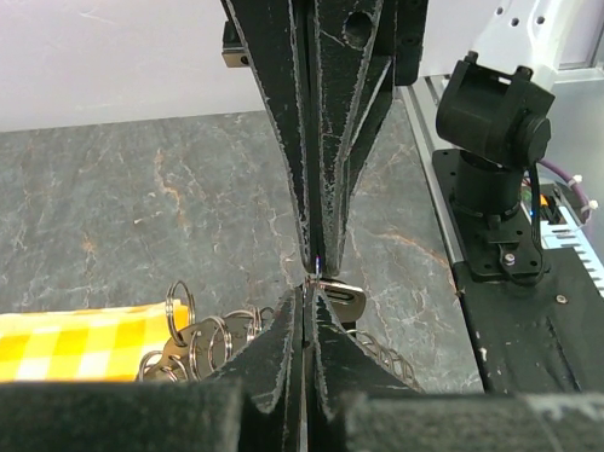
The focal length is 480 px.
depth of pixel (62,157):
26 inches
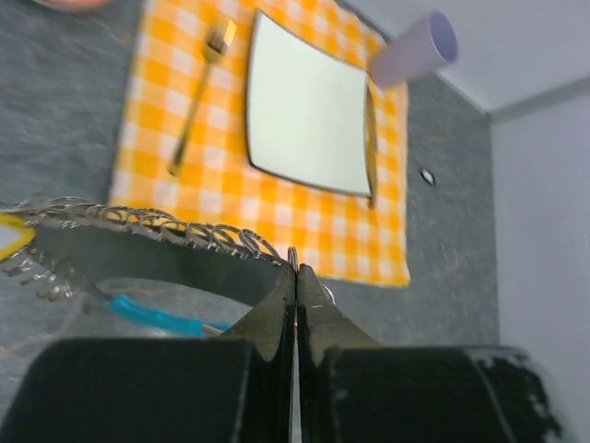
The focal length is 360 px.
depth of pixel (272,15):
20 inches
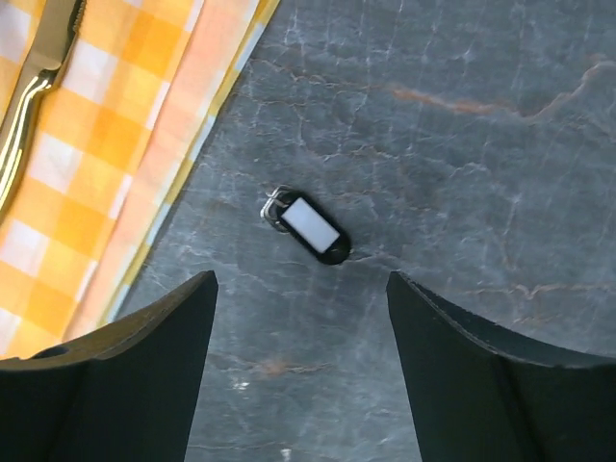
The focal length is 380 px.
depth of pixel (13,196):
8 inches
